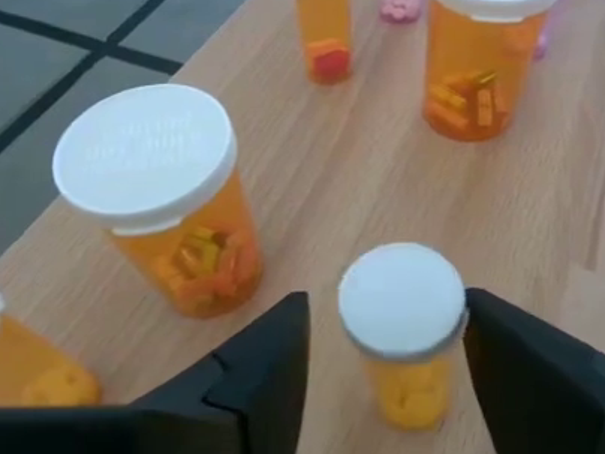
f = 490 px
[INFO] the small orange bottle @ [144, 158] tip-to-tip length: 0.07 m
